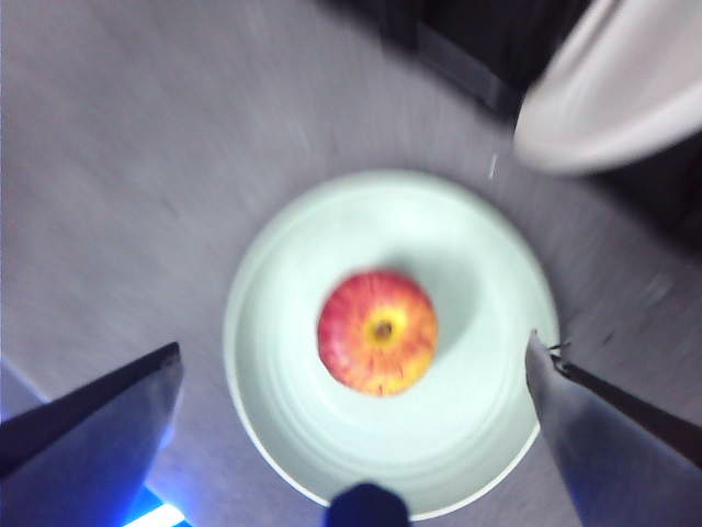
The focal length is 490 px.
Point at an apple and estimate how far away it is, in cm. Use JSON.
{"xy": [376, 328], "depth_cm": 25.8}
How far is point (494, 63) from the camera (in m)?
0.316
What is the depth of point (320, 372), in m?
0.315
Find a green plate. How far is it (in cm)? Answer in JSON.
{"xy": [440, 441], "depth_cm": 30.6}
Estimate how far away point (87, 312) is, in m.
0.336
